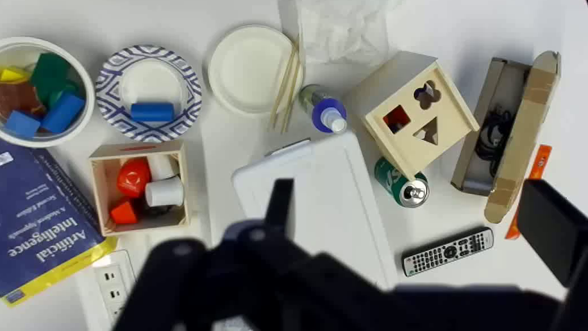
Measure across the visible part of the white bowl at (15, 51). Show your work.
True span ≈ 15.5 cm
Edge pixels: (30, 37), (30, 146)
Span in pixels = 146 - 37 = 109 px
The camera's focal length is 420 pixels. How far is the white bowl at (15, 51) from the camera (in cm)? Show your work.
Distance = focal length · true span / span in pixels = 420 · 15.5 / 109 = 59.7 cm
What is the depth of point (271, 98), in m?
0.730
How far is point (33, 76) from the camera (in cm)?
58.0
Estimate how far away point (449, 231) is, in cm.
91.8
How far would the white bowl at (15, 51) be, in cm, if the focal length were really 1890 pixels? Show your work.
Distance = focal length · true span / span in pixels = 1890 · 15.5 / 109 = 268.8 cm
